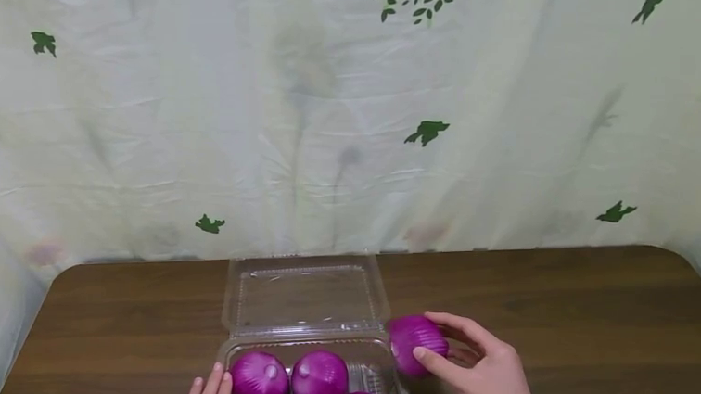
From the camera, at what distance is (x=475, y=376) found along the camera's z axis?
434mm

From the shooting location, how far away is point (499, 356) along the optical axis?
441 mm

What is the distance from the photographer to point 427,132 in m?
0.59

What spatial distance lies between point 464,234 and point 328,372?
1.096ft

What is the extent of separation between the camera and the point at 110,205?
2.011 feet

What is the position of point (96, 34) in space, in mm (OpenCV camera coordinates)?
(-258, -185, 435)

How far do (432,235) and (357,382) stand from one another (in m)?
0.28

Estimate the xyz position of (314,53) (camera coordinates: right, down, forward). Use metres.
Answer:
(-0.038, -0.165, 0.476)

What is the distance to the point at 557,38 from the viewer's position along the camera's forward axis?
50.0cm

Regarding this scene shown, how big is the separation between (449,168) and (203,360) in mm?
441

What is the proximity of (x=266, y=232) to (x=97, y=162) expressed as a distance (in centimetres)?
27.1

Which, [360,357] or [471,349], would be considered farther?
[360,357]

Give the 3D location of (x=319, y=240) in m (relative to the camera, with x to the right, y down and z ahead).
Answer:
(-0.050, 0.076, 0.701)

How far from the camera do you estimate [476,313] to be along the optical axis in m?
0.68

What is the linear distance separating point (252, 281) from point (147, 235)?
187mm

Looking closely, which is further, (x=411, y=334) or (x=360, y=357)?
(x=360, y=357)

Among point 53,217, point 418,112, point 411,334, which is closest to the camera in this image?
point 411,334

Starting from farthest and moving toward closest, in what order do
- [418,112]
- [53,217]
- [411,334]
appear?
1. [53,217]
2. [418,112]
3. [411,334]

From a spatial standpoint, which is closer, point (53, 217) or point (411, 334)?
point (411, 334)

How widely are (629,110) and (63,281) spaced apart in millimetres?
836

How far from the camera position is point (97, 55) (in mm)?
450

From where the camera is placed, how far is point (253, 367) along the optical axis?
0.51m

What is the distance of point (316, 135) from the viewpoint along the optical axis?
1.813 ft
